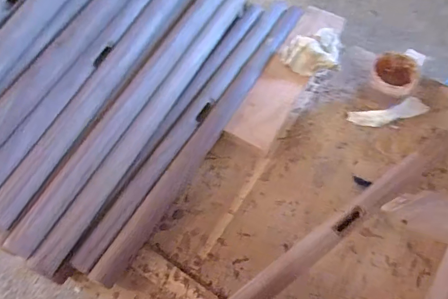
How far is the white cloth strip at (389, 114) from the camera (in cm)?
67.0
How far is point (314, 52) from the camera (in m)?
0.66
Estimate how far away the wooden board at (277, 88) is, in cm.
68.3
